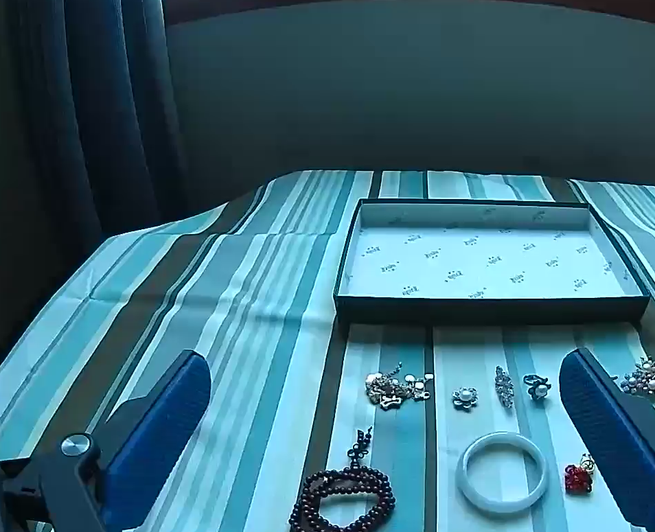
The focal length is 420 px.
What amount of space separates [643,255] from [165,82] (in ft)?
3.351

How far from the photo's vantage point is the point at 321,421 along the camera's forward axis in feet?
1.092

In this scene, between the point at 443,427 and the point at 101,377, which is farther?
the point at 101,377

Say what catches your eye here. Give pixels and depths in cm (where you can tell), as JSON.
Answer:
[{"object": "dark bead bracelet", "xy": [341, 500]}, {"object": "striped table", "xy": [248, 314], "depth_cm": 44.8}, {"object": "pearl flower brooch", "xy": [463, 398], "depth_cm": 32.7}, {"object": "white bangle", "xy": [500, 471]}, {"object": "open dark tray", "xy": [489, 307], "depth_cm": 38.0}]

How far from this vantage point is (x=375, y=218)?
577 millimetres

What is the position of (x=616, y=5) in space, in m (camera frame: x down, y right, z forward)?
(-0.582, 0.629, 0.644)

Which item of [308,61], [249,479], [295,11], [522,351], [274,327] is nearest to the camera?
[249,479]

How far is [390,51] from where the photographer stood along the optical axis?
835mm

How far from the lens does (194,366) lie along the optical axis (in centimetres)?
10.9

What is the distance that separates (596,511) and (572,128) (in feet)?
2.927

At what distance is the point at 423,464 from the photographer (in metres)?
0.288

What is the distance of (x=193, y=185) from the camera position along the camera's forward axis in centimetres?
112.5

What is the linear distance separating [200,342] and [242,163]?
0.730m

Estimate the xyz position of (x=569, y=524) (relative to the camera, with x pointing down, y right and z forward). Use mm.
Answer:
(187, 160, 220)

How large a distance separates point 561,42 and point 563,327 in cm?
71.8

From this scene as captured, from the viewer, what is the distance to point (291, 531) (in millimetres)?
253

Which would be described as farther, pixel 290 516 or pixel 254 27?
pixel 254 27

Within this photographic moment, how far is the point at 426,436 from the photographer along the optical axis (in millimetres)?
308
